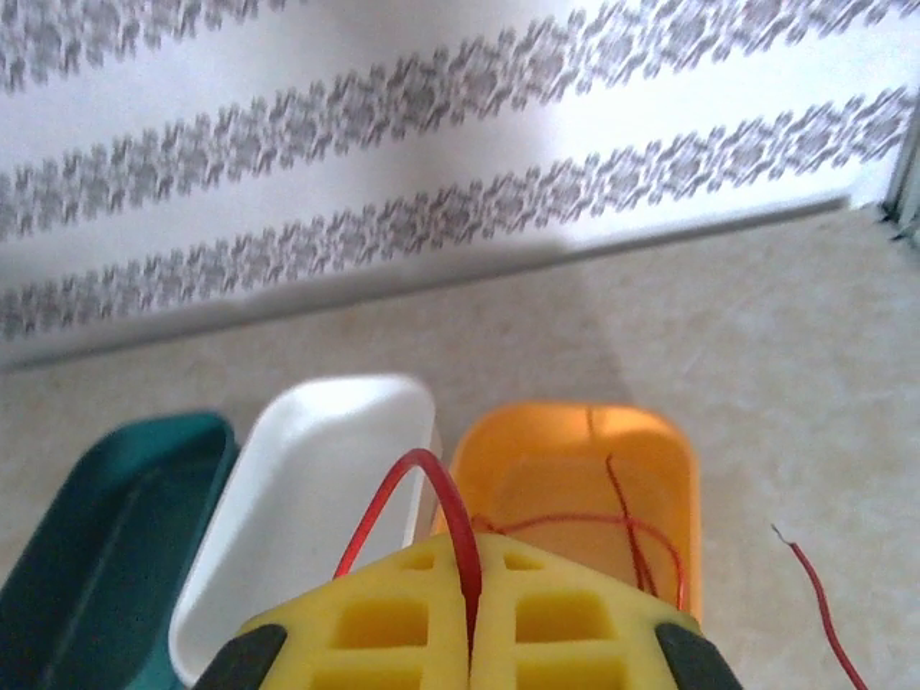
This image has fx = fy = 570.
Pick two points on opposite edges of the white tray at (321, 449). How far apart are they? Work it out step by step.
Actual size ≈ 24.6 cm
Opposite edges: (169, 641), (400, 376)
Size in the image = √((400 - 169)² + (641 - 376)²) = 352 px
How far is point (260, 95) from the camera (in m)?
0.520
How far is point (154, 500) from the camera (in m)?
0.535
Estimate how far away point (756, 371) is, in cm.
46.6
